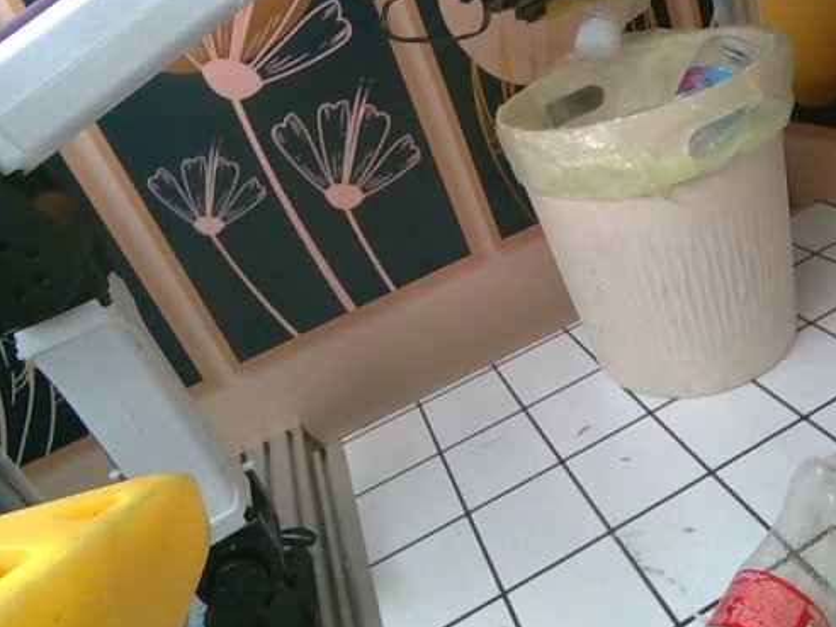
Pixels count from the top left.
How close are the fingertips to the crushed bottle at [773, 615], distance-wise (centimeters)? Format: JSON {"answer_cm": 37.6}
